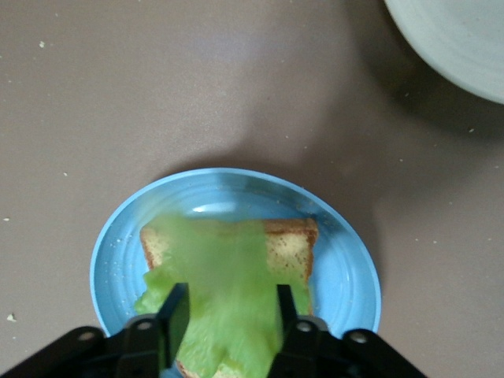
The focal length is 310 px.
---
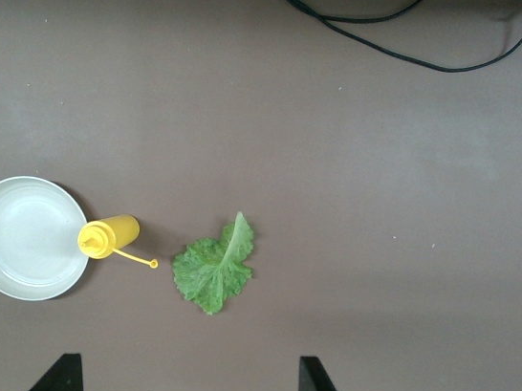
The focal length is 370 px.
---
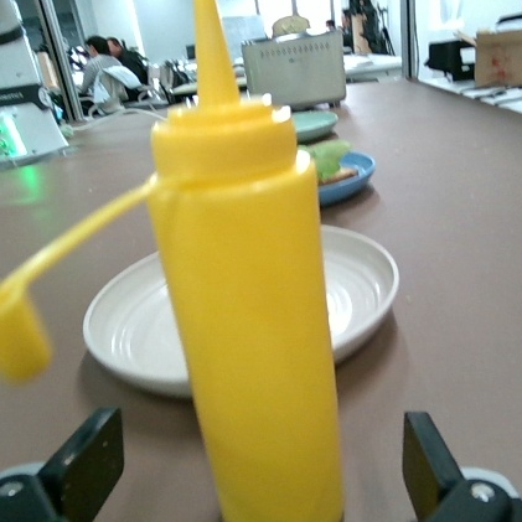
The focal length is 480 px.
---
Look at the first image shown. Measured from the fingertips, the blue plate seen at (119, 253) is 10.1 cm away.
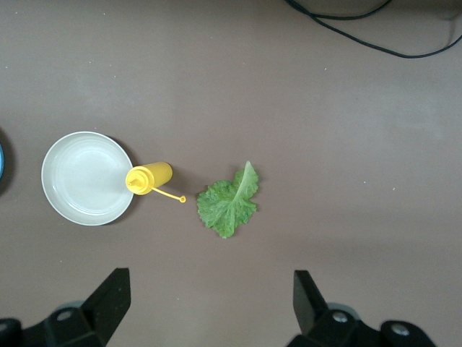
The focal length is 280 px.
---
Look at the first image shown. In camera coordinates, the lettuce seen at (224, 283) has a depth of 18.5 cm.
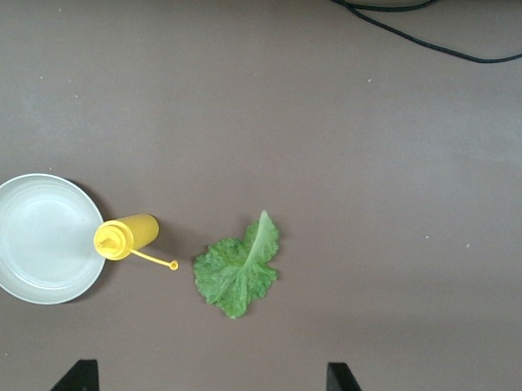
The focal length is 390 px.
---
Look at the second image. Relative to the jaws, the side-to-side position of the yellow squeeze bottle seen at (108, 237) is 12.1 cm to the left.
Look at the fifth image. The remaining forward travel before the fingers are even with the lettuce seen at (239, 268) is 42.0 cm.
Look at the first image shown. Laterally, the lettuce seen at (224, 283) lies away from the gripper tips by 0.7 cm to the left.
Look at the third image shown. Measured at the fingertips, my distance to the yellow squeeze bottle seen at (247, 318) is 5.4 cm.
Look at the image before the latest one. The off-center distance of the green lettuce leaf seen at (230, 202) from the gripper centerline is 1.0 cm to the right.
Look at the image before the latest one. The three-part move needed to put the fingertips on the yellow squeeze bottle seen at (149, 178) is 12.2 cm to the left, 2.0 cm up and 29.6 cm forward.
